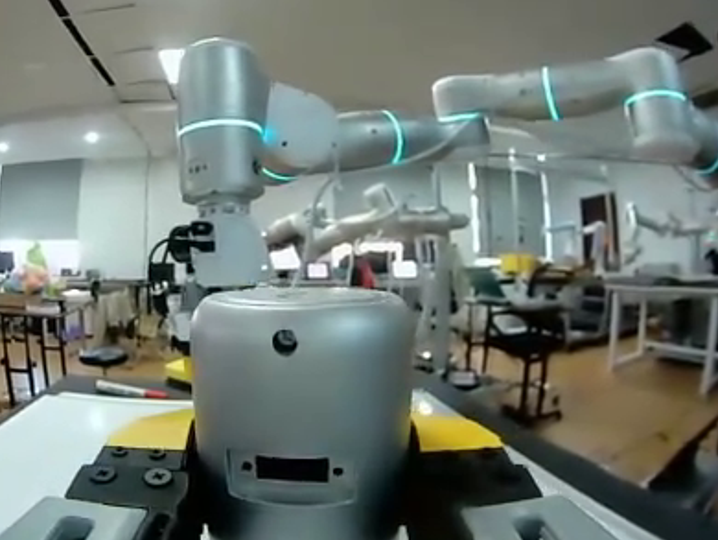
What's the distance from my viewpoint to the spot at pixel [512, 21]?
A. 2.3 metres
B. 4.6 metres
A.

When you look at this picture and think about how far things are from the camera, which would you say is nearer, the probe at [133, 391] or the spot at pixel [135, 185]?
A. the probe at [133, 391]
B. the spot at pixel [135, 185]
A.

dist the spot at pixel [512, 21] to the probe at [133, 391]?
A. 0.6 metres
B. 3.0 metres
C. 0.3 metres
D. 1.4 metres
B.

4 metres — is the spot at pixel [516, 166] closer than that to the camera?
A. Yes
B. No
B.

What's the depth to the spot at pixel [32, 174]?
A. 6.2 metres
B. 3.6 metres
B.

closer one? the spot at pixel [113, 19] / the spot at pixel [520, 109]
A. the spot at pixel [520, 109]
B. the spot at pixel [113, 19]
A.

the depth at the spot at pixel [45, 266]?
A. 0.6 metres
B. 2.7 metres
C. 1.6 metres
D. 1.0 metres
C.

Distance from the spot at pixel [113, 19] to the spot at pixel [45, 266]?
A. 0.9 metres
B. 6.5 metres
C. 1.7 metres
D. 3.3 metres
C.

